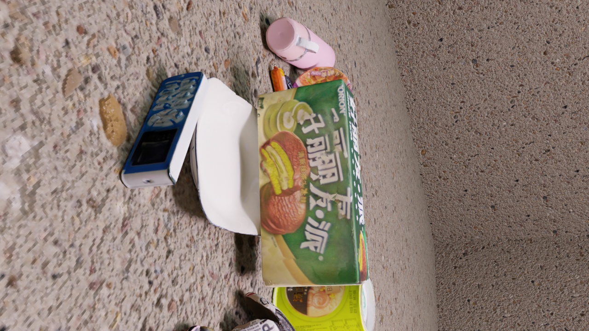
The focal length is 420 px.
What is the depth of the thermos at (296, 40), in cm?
73.5
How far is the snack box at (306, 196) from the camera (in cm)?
51.3
